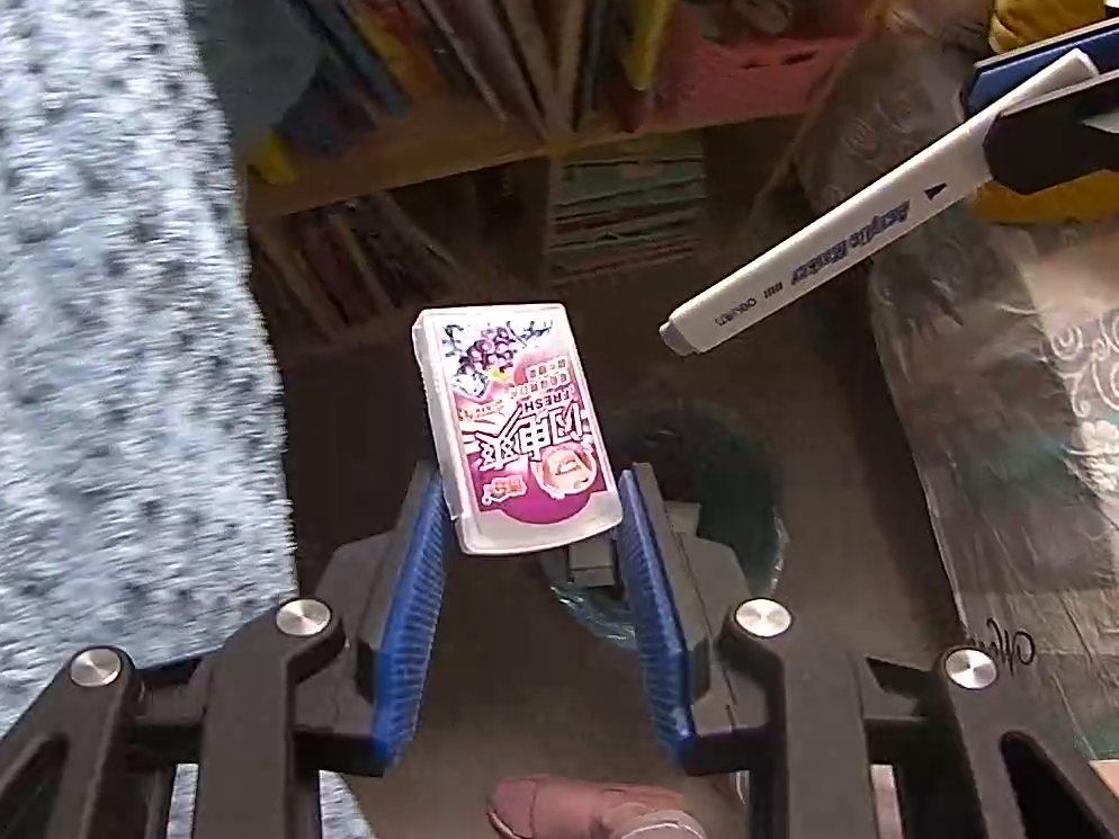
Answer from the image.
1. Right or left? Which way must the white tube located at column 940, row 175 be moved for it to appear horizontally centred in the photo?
Left.
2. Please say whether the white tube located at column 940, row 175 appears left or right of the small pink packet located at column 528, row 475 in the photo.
Right.
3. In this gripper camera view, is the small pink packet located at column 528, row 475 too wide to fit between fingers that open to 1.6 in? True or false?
False.
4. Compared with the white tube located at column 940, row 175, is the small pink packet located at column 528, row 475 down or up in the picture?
Down.
